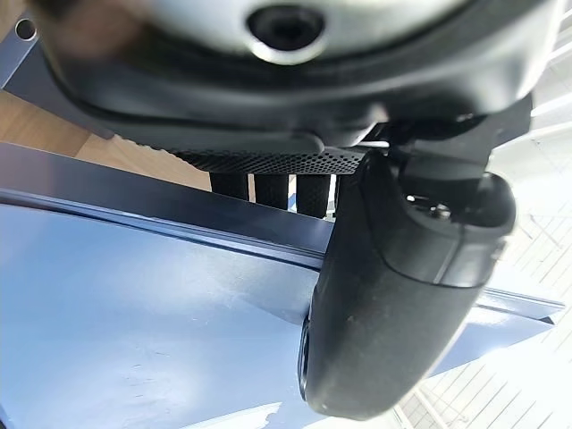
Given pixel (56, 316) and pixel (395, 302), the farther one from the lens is pixel (56, 316).
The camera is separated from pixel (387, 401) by 98 millimeters.
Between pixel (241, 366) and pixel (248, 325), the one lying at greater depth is pixel (241, 366).
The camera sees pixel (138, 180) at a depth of 99 millimeters.
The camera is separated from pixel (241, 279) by 110 millimeters.
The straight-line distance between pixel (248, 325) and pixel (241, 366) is 41 millimeters.
